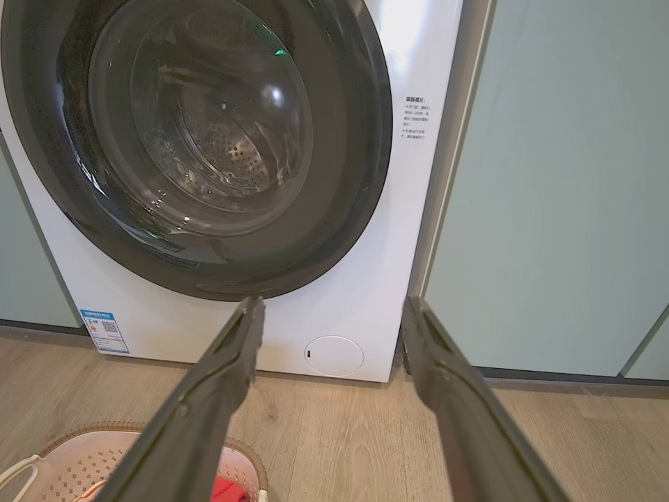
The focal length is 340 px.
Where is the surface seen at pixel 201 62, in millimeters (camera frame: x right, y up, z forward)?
(-163, 230, 411)

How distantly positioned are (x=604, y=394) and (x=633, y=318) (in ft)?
0.734

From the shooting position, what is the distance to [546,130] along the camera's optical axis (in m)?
0.428

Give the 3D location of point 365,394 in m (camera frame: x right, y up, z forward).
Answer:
(0.059, -0.278, 0.668)

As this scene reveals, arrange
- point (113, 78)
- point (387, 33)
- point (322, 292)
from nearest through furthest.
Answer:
point (387, 33)
point (113, 78)
point (322, 292)

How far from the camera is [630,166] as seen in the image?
446mm

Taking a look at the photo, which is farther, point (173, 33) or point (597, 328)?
point (597, 328)

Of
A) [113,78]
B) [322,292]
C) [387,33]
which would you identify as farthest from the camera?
[322,292]

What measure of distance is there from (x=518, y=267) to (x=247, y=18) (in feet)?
1.638

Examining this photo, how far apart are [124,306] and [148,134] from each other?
323mm

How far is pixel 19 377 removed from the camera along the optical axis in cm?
66.3

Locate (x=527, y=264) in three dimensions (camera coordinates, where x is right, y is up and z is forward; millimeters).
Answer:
(294, -21, 528)

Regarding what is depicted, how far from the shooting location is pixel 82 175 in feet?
1.520

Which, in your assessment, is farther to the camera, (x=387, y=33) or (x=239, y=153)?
(x=239, y=153)

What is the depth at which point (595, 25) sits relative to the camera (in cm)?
36.9

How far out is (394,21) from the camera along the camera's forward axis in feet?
1.200

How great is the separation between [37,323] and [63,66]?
552 millimetres

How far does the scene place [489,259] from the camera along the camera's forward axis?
52.6 centimetres

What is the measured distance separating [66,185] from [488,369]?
0.765 m

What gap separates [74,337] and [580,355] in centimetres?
105.2

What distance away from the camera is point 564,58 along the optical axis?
1.271ft

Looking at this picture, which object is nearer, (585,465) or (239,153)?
(239,153)

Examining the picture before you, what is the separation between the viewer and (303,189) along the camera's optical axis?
1.499ft
